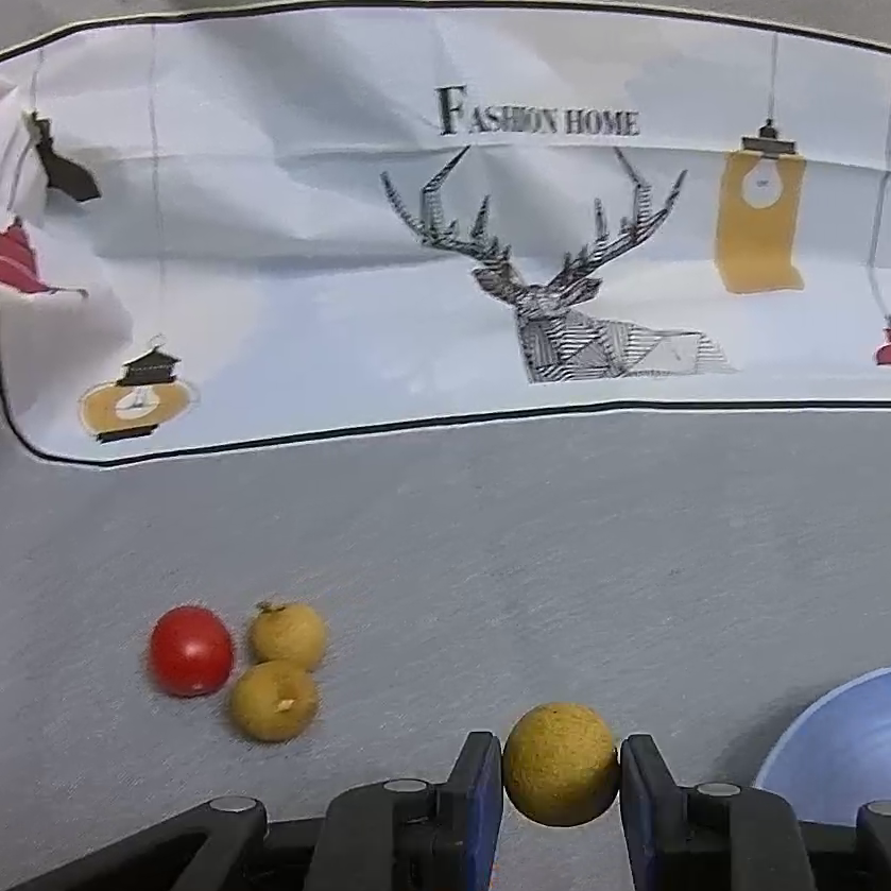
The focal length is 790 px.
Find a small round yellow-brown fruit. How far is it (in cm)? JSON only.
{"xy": [561, 766], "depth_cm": 14.1}
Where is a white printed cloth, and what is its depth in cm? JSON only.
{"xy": [566, 256], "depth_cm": 46.9}
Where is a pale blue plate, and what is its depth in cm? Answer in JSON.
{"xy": [885, 734], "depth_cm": 27.8}
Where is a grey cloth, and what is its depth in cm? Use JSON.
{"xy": [587, 575], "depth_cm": 32.5}
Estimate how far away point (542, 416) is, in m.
0.39
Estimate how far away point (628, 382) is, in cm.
42.0
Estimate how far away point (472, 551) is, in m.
0.33
